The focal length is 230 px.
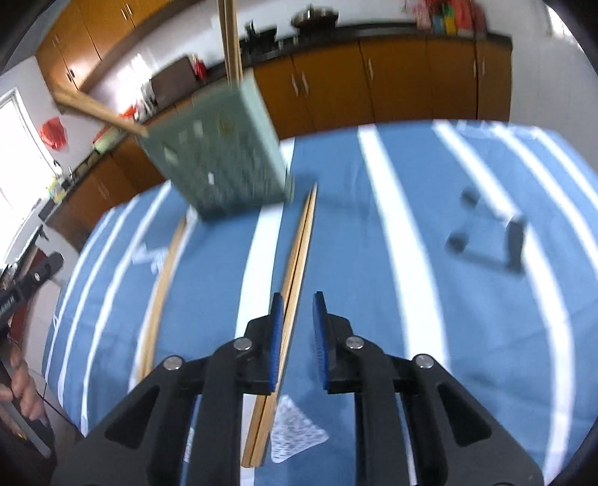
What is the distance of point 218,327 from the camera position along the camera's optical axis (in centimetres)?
18.6

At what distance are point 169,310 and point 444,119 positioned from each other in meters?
1.696

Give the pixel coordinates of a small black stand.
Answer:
[515, 243]

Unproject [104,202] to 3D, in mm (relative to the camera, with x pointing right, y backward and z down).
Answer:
(-1424, -1221, -307)

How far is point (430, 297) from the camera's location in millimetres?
149

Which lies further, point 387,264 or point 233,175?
point 233,175

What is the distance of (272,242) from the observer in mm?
230

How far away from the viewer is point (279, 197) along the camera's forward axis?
257 millimetres

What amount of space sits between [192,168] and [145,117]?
1679mm

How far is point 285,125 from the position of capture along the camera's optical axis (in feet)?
4.155

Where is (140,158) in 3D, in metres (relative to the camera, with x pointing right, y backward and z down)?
(-1.184, -1.343, -0.643)

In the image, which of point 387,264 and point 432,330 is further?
point 387,264

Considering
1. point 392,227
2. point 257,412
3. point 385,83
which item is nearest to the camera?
point 257,412

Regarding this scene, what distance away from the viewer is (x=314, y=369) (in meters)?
0.143

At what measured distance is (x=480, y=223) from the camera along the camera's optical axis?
169 millimetres

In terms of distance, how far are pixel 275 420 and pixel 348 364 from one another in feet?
0.334

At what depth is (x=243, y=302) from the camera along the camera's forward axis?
19.5 cm

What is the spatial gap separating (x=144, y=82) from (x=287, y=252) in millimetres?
2181
